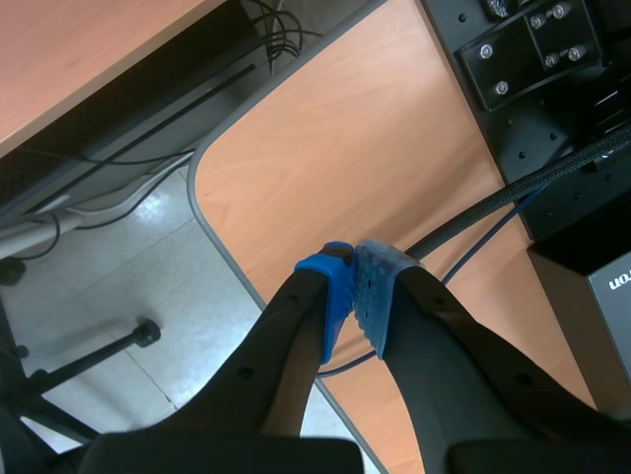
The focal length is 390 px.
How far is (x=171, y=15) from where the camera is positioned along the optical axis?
30.6 cm

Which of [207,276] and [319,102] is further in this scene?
[207,276]

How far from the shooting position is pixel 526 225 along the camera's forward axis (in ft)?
1.14

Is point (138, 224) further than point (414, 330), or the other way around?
point (138, 224)

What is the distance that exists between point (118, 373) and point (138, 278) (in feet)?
0.99

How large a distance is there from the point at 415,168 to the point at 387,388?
21.4cm

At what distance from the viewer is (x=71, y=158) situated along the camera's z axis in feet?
1.55

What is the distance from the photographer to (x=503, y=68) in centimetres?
30.2

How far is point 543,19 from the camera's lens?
0.28 metres

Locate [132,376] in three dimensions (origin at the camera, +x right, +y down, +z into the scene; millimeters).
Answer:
(-545, 385, 1126)

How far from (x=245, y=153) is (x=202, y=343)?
91.9cm

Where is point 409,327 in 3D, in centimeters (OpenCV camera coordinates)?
(2.2, 2.0, 9.6)

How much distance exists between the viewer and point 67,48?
30.1 centimetres

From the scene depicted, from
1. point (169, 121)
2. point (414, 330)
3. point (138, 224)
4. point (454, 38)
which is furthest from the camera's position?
point (138, 224)

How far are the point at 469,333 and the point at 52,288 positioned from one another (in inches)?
48.35

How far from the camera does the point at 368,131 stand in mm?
321

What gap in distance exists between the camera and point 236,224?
0.33 metres

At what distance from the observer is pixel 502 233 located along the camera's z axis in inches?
13.78

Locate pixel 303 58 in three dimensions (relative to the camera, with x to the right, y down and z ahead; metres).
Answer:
(-0.012, -0.147, 0.304)

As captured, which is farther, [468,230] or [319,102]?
[468,230]

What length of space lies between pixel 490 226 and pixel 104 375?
1.17 m

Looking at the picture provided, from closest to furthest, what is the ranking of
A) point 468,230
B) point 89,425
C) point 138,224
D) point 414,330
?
point 414,330 → point 468,230 → point 138,224 → point 89,425

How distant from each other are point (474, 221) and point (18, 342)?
1261 millimetres
